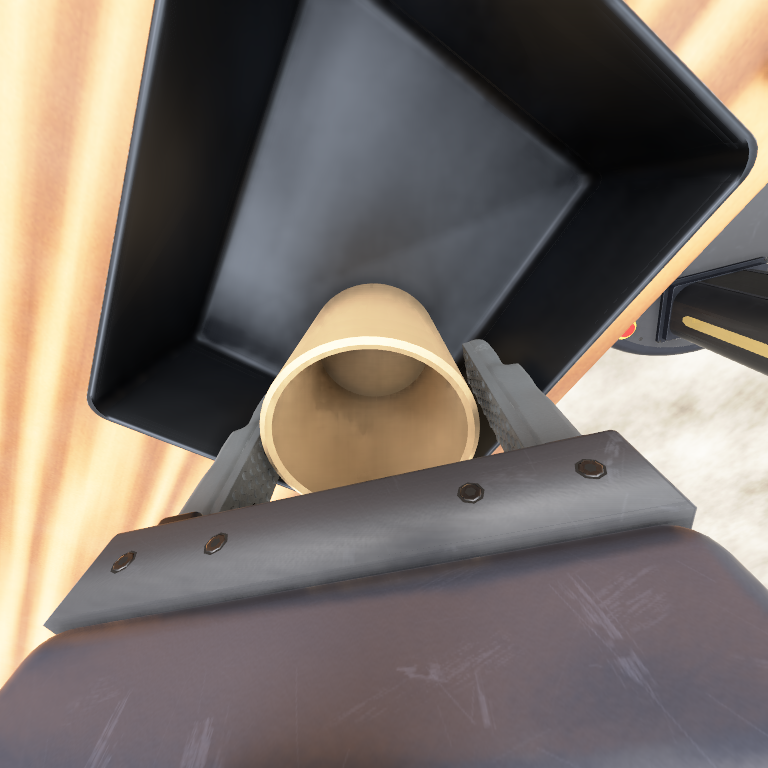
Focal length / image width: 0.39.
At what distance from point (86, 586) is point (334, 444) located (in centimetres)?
9.9

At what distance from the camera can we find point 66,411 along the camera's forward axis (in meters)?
0.219

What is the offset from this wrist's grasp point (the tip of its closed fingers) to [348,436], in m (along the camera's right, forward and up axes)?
(-0.014, 0.011, -0.026)

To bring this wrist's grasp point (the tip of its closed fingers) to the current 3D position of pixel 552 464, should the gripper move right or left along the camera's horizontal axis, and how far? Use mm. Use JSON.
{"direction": "right", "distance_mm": 34}

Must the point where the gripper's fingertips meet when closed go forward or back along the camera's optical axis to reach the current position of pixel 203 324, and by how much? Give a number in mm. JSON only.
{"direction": "forward", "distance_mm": 33}

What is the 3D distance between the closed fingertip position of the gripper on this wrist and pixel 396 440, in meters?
0.031

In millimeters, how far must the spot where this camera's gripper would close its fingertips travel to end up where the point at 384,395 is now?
49

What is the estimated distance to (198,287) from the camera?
166 millimetres

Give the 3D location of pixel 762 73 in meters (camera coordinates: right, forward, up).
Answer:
(0.163, 0.142, 0.133)

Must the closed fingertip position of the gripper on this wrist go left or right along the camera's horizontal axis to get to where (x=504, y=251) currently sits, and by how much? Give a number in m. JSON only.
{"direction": "right", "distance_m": 0.067}

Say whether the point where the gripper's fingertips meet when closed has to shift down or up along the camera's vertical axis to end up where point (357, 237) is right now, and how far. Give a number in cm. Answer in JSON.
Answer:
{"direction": "up", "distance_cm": 7.5}

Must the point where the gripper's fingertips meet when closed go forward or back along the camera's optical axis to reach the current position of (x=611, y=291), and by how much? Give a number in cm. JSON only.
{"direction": "back", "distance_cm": 4.1}

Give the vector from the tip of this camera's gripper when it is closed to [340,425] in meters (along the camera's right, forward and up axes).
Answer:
(-0.019, 0.015, -0.021)

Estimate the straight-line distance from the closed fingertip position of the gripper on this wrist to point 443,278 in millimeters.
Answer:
71

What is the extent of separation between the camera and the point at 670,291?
66.6 cm

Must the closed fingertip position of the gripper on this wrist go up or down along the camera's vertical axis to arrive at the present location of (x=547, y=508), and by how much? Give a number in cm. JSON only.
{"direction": "down", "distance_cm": 2.0}

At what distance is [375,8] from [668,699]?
8.03 inches

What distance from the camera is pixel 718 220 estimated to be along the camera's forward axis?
16.9 centimetres

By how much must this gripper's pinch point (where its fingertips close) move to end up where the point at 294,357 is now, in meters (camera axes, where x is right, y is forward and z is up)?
(-0.025, -0.052, 0.009)

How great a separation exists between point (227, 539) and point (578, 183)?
0.200 m
